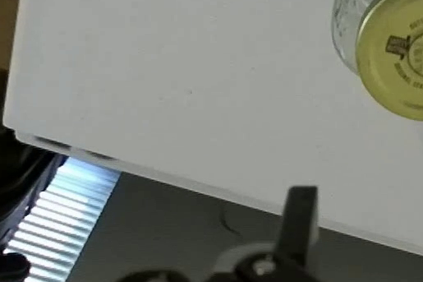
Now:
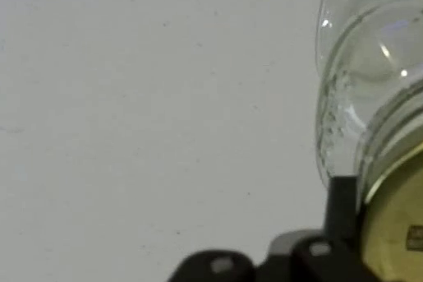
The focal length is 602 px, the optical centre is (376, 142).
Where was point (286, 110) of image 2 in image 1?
[294, 5]
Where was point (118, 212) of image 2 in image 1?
[146, 67]
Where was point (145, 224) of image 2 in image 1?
[166, 80]
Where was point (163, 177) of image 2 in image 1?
[187, 44]
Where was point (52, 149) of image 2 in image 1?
[102, 5]
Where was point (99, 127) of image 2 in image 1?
out of view
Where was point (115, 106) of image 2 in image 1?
out of view
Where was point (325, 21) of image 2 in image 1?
out of view
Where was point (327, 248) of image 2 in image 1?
on the gripper
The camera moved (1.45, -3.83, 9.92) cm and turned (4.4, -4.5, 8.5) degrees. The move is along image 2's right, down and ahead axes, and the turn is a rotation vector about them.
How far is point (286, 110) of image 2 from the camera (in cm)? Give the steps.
Same point in image 1: (294, 5)
Lens distortion: small
Corrected for the turn = (294, 5) rotated by (-4.4, 4.5, -8.5) degrees = (327, 63)
Disparity in y = 63 - 110 = -47 px
Pixels from centre = 63 - 142 = -79 px
Depth = (focal length * move down - pixels from centre * move ahead) / disparity = (602 * (-3.83) - (-79) * 9.92) / (-47) = (-2305.66 - (-783.68)) / (-47) = -1521.98 / (-47) = 32.4 cm
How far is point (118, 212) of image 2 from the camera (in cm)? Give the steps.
Same point in image 1: (146, 67)
Lens distortion: small
Corrected for the turn = (146, 67) rotated by (-4.4, 4.5, -8.5) degrees = (195, 145)
Disparity in x = 195 - 118 = 77 px
Pixels from centre = 195 - 376 = -181 px
Depth = (focal length * move right - pixels from centre * move ahead) / disparity = (602 * 1.45 - (-181) * 9.92) / 77 = (872.9 - (-1795.52)) / 77 = 2668.42 / 77 = 34.7 cm
